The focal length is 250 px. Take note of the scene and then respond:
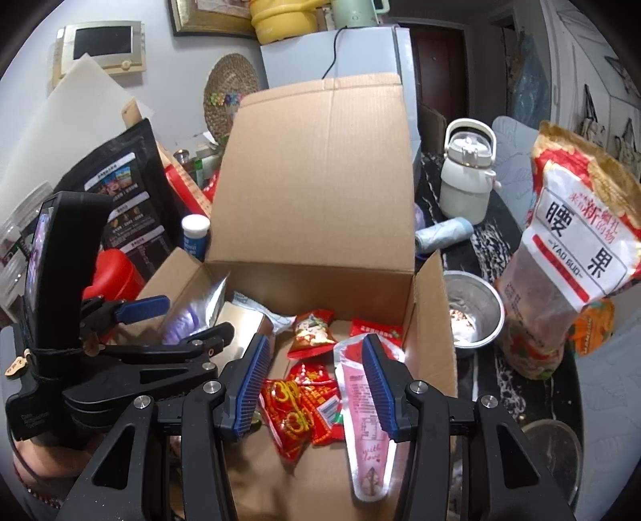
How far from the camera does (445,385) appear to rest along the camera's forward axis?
11.1cm

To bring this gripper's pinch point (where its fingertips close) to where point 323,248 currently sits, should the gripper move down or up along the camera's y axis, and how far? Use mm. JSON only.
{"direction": "up", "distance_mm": 61}

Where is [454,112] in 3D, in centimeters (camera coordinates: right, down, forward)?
(194.3, -224.3, 249.2)

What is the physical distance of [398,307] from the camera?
247mm

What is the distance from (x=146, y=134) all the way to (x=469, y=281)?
413 millimetres

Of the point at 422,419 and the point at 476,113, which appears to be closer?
the point at 422,419

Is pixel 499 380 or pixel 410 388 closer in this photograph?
pixel 410 388

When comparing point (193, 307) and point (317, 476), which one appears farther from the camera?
point (193, 307)

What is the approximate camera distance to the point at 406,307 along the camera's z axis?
0.800 feet

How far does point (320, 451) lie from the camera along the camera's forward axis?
18.3 centimetres

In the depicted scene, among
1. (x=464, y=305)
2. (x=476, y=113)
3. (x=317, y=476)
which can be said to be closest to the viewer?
(x=317, y=476)

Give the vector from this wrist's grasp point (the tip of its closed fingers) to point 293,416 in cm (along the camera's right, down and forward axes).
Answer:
(-2.0, 8.3, 5.3)

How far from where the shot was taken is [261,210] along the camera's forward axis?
0.25 m

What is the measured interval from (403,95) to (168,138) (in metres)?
0.53

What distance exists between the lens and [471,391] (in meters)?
0.20

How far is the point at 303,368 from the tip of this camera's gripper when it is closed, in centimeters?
12.5

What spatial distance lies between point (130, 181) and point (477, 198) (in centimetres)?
50.9

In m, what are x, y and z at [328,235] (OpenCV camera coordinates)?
(0.012, -0.036, 0.233)

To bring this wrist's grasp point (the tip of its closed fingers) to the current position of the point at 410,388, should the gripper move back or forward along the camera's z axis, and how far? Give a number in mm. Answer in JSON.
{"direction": "back", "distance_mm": 53}

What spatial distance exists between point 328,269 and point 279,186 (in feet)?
0.34

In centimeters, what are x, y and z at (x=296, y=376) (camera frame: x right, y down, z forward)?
(-2.0, 10.3, 23.3)

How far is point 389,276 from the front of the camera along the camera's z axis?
22.0 cm

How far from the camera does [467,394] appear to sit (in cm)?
19.6

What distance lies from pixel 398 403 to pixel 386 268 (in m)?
0.16

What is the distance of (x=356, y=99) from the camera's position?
0.772 feet

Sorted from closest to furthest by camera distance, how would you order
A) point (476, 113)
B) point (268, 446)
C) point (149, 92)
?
point (268, 446) → point (149, 92) → point (476, 113)

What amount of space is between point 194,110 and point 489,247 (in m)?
0.76
